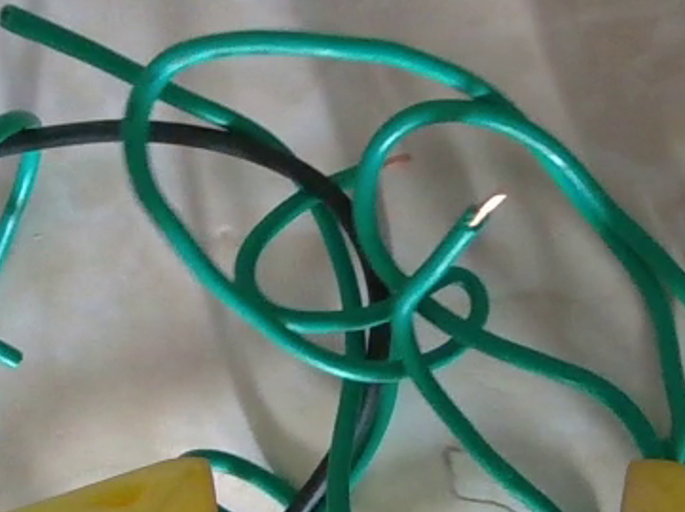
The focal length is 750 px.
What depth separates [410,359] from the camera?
0.353ft

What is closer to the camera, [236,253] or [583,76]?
[583,76]

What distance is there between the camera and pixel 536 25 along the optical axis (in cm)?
10.3

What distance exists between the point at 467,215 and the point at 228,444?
5.6cm

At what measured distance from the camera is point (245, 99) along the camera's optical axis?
12.1 cm

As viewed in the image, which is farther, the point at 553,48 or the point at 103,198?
the point at 103,198

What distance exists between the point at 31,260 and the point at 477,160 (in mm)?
83

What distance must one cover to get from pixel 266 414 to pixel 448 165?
1.97 inches

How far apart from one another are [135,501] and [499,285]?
56mm

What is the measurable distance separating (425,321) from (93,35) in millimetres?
75

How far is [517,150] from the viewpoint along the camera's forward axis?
0.11 m

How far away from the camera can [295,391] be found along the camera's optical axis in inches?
4.80

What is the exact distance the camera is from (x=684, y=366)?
0.327ft

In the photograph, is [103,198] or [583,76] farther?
[103,198]

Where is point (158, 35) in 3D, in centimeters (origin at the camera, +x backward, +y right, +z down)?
(-12.6, -3.1, -3.7)

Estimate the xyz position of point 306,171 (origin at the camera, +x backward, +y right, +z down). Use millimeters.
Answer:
(-112, -5, -13)

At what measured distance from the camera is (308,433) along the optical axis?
0.12 meters

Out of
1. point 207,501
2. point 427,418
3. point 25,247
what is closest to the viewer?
point 207,501

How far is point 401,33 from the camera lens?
11.1 cm

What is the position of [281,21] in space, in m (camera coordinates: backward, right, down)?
(-0.118, -0.010, -0.037)

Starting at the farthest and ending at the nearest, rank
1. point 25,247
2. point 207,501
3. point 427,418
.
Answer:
point 25,247
point 427,418
point 207,501

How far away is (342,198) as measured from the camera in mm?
111
